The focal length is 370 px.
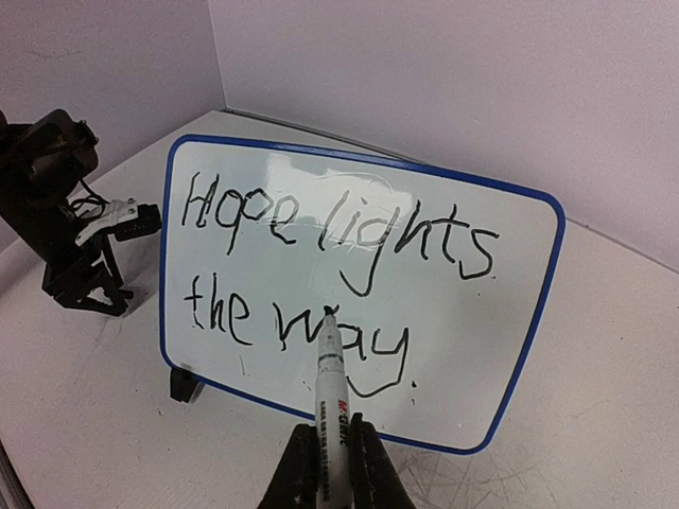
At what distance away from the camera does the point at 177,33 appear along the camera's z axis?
63.8 centimetres

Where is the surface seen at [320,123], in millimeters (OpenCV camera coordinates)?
(-22, -272, 721)

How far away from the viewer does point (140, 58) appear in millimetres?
598

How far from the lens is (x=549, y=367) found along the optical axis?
32.5cm

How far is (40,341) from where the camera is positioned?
1.161ft

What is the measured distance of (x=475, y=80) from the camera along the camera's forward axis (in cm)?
47.9

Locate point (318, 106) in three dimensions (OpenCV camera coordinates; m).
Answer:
(-0.026, -0.299, 0.694)

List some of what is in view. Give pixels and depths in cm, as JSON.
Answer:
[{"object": "whiteboard", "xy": [265, 276], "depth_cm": 27.2}, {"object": "white marker", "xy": [331, 372], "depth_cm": 10.9}]

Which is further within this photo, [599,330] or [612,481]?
[599,330]

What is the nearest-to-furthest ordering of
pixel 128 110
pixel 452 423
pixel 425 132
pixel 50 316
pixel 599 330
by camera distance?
1. pixel 452 423
2. pixel 599 330
3. pixel 50 316
4. pixel 425 132
5. pixel 128 110

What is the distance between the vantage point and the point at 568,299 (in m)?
0.385

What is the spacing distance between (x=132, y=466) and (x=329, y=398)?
290mm

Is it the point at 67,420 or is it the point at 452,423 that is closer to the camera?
the point at 452,423

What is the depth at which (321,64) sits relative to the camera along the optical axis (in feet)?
2.045

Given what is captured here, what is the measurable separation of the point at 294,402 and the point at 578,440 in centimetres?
27.5

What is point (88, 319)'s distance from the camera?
15.00 inches

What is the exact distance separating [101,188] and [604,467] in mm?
848

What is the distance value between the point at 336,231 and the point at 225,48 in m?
0.714
